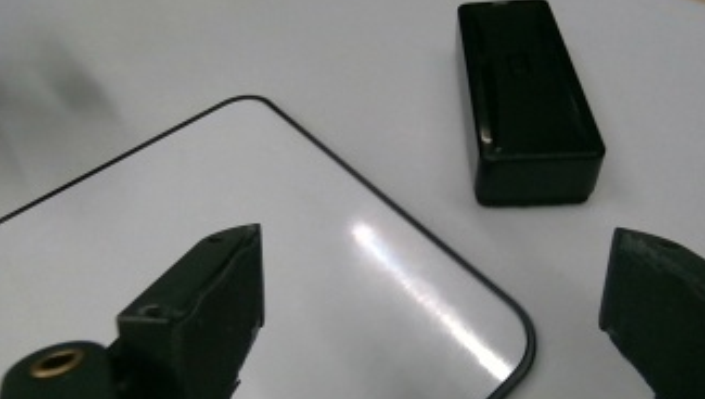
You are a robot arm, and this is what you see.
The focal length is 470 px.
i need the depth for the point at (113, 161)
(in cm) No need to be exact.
25 centimeters

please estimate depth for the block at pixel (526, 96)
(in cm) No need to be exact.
20 centimeters

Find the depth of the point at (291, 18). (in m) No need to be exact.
0.33 meters

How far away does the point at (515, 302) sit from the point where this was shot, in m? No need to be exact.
0.16 meters

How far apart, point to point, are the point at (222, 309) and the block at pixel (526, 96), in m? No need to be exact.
0.16 meters

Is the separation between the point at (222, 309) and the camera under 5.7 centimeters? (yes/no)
No

